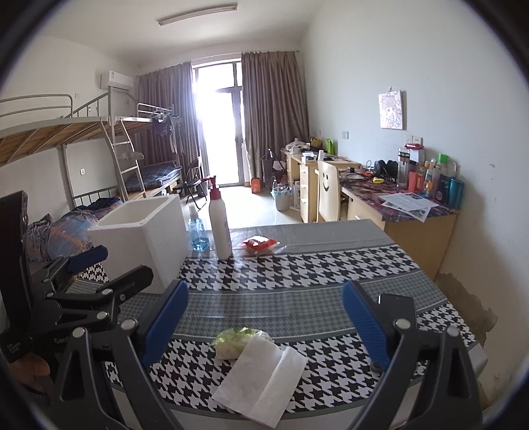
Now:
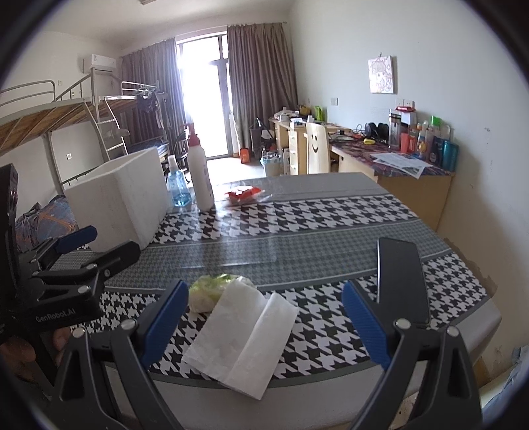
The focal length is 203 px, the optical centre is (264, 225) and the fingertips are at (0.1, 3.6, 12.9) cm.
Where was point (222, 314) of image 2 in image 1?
[245, 363]
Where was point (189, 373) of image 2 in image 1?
[216, 407]
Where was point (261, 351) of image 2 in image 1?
[277, 392]
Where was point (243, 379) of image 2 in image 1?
[263, 413]
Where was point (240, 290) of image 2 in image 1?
[260, 344]
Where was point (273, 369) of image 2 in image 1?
[285, 405]
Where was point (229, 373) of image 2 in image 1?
[251, 409]
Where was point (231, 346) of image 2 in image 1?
[252, 387]
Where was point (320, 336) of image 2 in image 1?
[324, 381]
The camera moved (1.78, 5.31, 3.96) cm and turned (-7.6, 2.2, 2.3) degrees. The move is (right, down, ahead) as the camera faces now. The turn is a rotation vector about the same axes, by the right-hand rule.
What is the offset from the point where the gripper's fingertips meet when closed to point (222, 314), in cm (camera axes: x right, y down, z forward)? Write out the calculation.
In image 1: (245, 363)
Lens distortion: too large to triangulate
Estimated depth ≈ 19.4 cm
Right of the camera ≈ -4.4 cm
Down from the camera ≈ 9.3 cm
Offset = (right, down, depth) - fingertips = (-4.4, 9.3, 19.4) - (0.1, 3.6, 12.9) = (-4.5, 5.7, 6.5) cm
Between the fingers? no
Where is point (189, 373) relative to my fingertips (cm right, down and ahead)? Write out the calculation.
In image 1: (216, 407)
Lens distortion: too large to triangulate
Estimated depth ≈ 15.2 cm
Right of the camera ≈ -7.5 cm
Down from the camera ≈ 14.7 cm
Offset = (right, down, depth) - fingertips = (-7.5, 14.7, 15.2) - (0.1, 3.6, 12.9) = (-7.6, 11.1, 2.3) cm
Between the fingers? no
